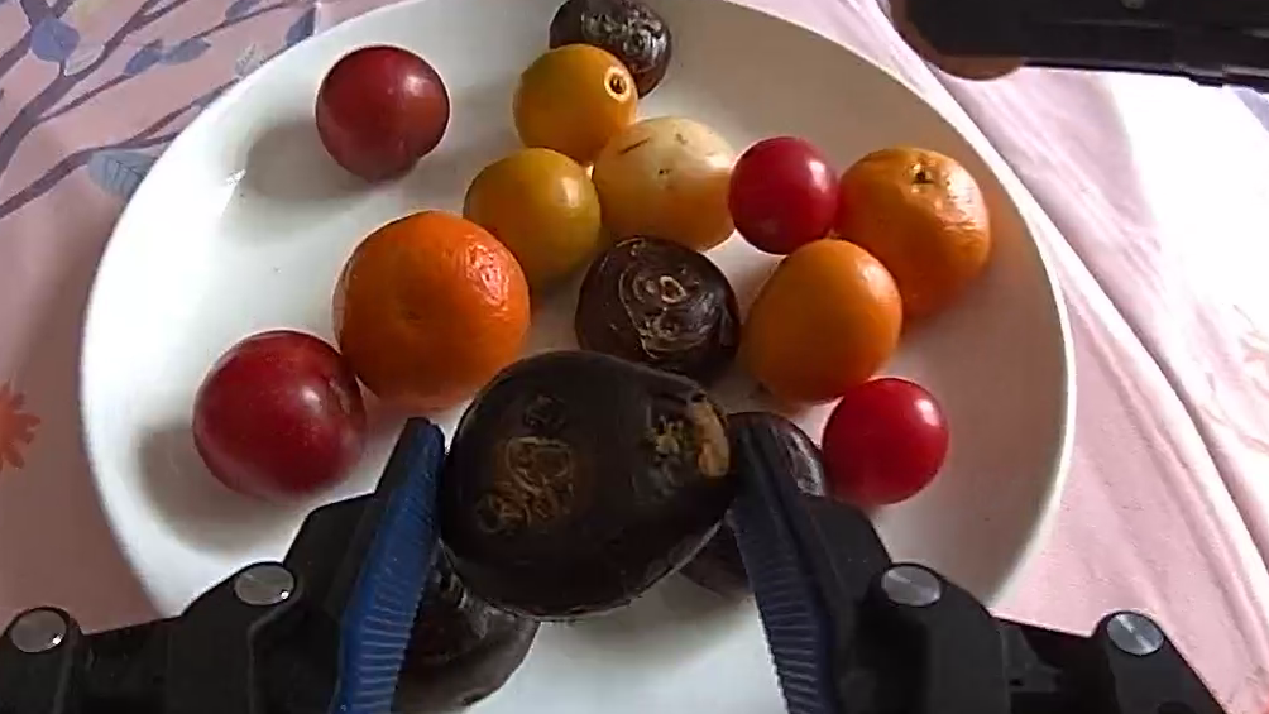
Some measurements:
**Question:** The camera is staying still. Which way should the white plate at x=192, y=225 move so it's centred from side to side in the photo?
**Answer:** right

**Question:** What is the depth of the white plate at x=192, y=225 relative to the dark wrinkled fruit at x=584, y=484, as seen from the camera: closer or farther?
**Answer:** farther

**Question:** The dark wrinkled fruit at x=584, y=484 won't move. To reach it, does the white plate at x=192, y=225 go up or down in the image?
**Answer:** down

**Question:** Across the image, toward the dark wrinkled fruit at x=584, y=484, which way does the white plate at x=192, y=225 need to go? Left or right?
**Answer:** right

